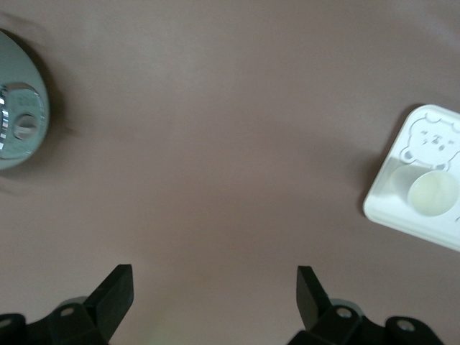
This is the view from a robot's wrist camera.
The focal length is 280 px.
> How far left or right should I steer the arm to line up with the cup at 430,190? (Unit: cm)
right: 31.1 cm
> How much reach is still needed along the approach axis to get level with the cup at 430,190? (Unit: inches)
approx. 10.2 in
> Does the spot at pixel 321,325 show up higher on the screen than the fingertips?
no
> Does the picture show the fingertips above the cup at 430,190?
no
